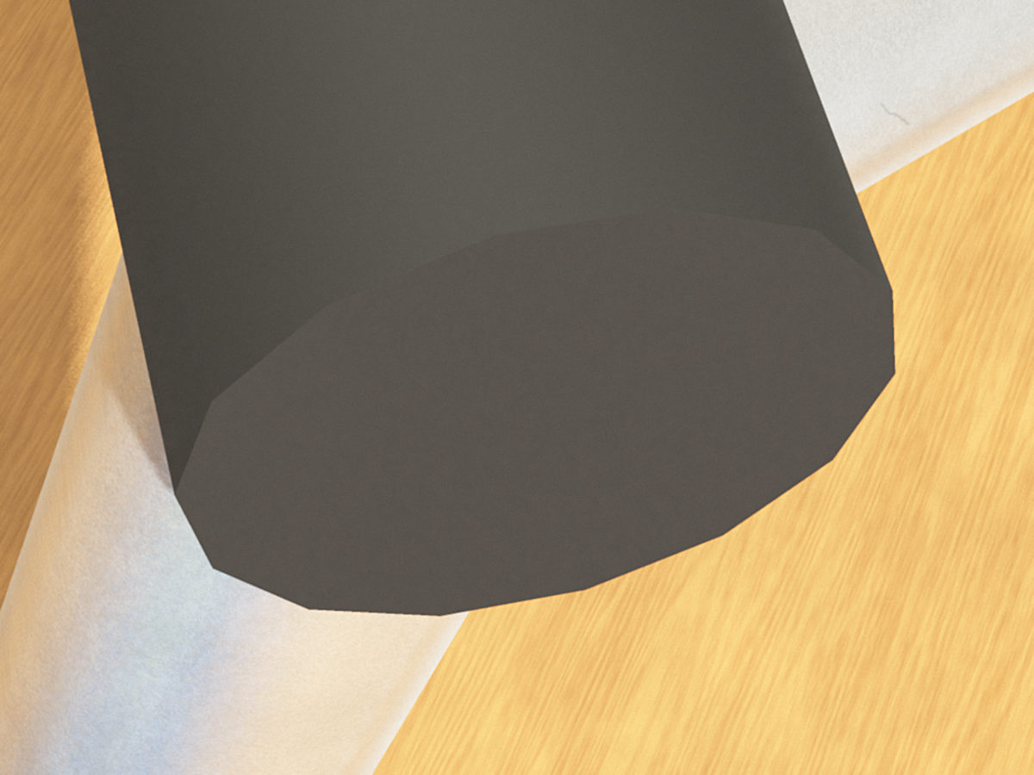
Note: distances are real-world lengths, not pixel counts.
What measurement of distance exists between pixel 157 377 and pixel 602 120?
62 millimetres

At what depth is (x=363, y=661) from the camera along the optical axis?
1.312 ft

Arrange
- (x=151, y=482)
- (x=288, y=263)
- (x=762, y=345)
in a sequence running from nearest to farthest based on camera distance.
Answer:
(x=288, y=263)
(x=762, y=345)
(x=151, y=482)

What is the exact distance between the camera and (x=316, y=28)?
0.310m

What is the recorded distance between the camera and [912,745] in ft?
2.951

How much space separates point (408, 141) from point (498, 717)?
60.5 cm

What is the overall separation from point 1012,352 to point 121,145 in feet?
2.247

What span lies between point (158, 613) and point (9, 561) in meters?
0.522

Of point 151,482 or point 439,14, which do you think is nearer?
point 439,14

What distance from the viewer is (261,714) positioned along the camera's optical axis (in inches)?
16.02

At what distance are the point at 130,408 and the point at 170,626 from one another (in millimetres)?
37

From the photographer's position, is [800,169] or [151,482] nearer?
[800,169]

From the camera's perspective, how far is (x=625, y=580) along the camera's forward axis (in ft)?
3.022

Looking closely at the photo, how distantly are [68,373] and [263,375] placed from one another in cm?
65.2

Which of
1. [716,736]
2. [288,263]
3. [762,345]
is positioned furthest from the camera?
[716,736]

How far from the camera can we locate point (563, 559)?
0.356 meters

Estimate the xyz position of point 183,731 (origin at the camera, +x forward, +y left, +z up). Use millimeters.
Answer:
(412, 48, -50)

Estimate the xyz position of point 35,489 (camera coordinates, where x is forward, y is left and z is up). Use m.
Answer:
(0.918, 0.155, -0.033)

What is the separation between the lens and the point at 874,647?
3.008 feet

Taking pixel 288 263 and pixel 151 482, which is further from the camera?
pixel 151 482

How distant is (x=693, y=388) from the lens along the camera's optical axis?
0.328m

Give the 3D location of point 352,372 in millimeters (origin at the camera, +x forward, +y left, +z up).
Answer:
(306, 18, 2)

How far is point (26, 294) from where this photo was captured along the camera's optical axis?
95.7 cm
